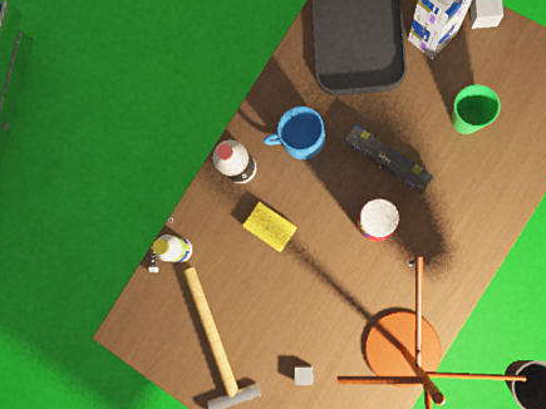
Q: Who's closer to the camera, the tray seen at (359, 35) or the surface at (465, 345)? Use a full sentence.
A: Comparing how far the tray seen at (359, 35) and the surface at (465, 345) are from the camera, the nearer is the tray seen at (359, 35).
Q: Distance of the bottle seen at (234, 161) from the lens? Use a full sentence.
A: The image puts the bottle seen at (234, 161) at a depth of 110.2 centimetres.
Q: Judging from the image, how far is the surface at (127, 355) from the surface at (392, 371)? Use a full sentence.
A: The estimated distance from the surface at (392, 371) to the surface at (127, 355) is 55.9 centimetres.
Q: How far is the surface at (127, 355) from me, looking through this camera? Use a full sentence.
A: Seen from the camera, the surface at (127, 355) lies at a depth of 122.8 centimetres.
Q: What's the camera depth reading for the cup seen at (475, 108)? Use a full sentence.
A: The image puts the cup seen at (475, 108) at a depth of 118.5 centimetres.
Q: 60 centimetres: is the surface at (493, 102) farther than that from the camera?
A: Yes
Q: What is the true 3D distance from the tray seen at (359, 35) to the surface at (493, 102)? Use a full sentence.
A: The distance from the tray seen at (359, 35) to the surface at (493, 102) is 32.1 centimetres.
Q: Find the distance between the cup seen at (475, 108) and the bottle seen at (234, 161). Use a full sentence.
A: The estimated distance from the bottle seen at (234, 161) to the cup seen at (475, 108) is 51.1 centimetres.
